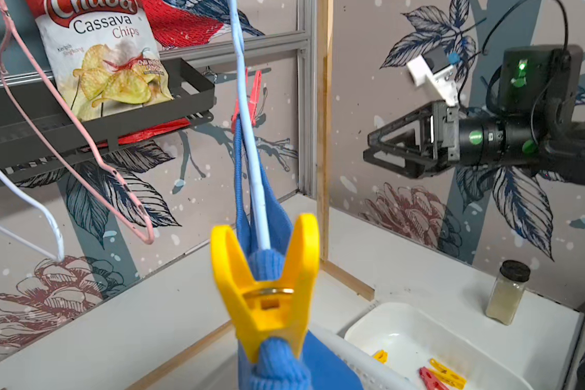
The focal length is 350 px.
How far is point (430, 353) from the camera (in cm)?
58.2
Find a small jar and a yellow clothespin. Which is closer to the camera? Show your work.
Small jar: at (514, 272), depth ~ 60.1 cm
Yellow clothespin: at (268, 307), depth ~ 9.1 cm
Depths: 9.1 < 60.1
Closer: yellow clothespin
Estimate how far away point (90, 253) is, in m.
0.74
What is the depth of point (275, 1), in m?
0.85
